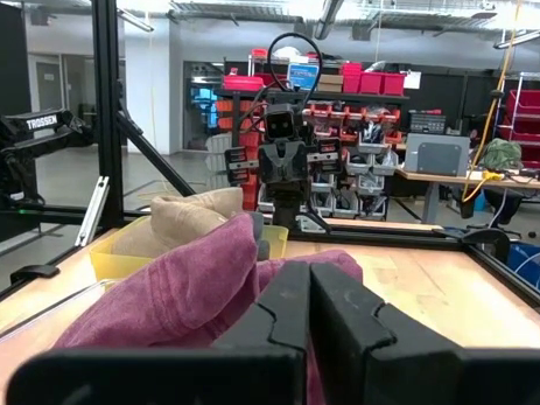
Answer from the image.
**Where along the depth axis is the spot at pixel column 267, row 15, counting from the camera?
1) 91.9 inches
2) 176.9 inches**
2

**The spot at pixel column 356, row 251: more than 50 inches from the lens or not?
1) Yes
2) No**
2

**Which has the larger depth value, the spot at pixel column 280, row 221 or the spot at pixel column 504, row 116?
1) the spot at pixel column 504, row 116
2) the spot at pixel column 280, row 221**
1

